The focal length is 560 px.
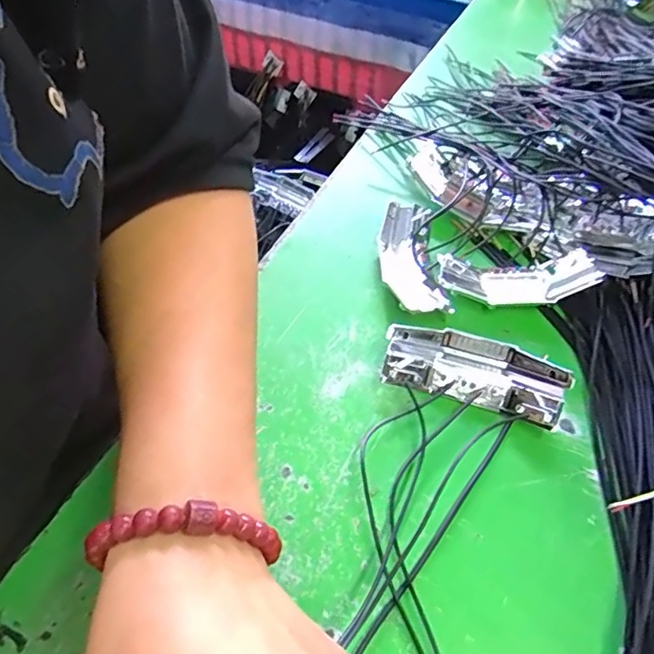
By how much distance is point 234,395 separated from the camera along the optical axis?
0.727 feet

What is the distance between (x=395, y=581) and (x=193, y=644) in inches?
4.90

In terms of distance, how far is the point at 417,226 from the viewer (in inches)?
15.40

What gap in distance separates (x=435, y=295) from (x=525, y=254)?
87mm

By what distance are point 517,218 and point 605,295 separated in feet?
0.266

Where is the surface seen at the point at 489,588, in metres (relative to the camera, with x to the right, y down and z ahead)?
(0.074, 0.119, 0.256)

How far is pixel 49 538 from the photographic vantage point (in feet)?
0.868

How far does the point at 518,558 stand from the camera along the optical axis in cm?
26.4

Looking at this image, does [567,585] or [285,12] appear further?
[285,12]

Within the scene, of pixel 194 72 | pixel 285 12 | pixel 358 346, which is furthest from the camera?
pixel 285 12

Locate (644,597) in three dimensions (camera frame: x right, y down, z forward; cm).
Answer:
(14.3, 12.2, 25.3)

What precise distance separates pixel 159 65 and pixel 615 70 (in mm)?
372

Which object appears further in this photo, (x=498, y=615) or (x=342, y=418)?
(x=342, y=418)

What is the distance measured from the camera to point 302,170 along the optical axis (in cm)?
66.4

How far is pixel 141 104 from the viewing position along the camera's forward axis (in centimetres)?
21.7

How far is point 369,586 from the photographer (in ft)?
0.827

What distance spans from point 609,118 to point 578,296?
0.131 m

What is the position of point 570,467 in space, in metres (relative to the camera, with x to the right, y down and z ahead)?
(0.127, 0.074, 0.293)

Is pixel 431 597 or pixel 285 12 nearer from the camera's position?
pixel 431 597

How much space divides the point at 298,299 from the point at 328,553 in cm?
15.8

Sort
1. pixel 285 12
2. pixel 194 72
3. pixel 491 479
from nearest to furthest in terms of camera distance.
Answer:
pixel 194 72 < pixel 491 479 < pixel 285 12

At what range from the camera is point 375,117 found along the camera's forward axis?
0.497m

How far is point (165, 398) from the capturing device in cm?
20.1
